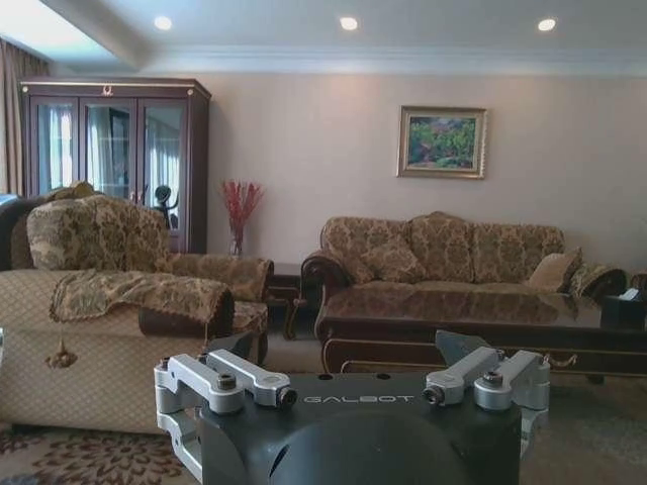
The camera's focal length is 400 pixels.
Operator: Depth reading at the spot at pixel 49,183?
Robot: Seen from the camera, the spot at pixel 49,183 lies at a depth of 11.5 feet.
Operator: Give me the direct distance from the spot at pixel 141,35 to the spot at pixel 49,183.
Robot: The straight-line distance between the spot at pixel 141,35 and the spot at pixel 49,183 is 5.1 feet.
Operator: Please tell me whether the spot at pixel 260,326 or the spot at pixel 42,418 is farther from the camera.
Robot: Given the spot at pixel 260,326 and the spot at pixel 42,418, the farther one from the lens is the spot at pixel 260,326.
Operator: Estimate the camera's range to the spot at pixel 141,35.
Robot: The camera sees the spot at pixel 141,35 at a depth of 11.6 feet.
